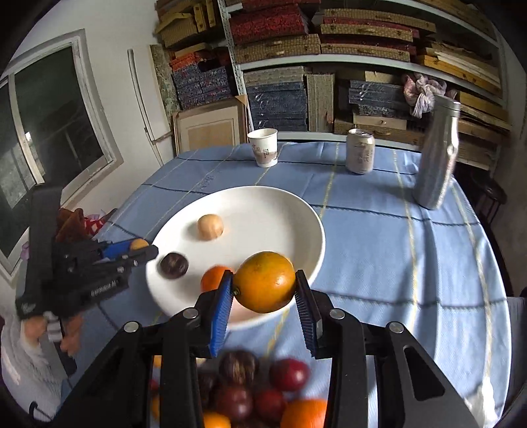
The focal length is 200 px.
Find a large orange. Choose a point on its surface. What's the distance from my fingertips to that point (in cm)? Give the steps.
Where the fingertips would meet: pixel (266, 280), depth: about 12.9 cm
Large orange: pixel (264, 280), depth: about 10.6 cm
Ahead = object depth - fingertip depth = 10.6 - 12.9 = -2.3 cm
Right of the fingertips: about -0.1 cm
Down from the fingertips: about -0.7 cm
Distance = sqrt(ahead^2 + right^2 + down^2) = sqrt((-2.3)^2 + (-0.1)^2 + (-0.7)^2) = 2.4 cm
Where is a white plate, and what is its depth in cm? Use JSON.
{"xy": [262, 219], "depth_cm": 33.3}
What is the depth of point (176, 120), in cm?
133.2
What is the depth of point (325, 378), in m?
0.152
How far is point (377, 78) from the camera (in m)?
0.828
